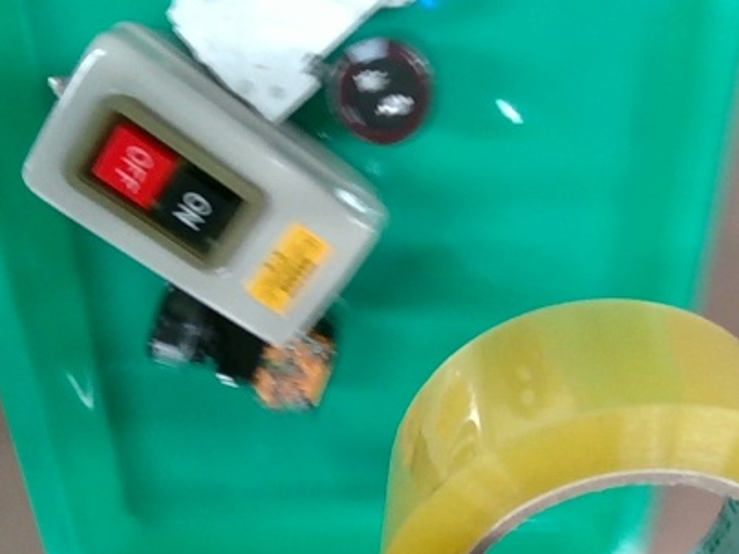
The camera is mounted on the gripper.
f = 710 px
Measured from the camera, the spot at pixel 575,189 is twenty-seven centimetres away.
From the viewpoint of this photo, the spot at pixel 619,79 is twenty-five centimetres away.
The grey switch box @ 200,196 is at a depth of twenty-two centimetres.
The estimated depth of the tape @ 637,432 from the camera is twelve centimetres.
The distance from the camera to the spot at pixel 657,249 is twenty-six centimetres.
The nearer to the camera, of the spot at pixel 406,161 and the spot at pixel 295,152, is the spot at pixel 295,152.
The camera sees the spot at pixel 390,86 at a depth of twenty-one centimetres.
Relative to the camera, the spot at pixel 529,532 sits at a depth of thirty-two centimetres.
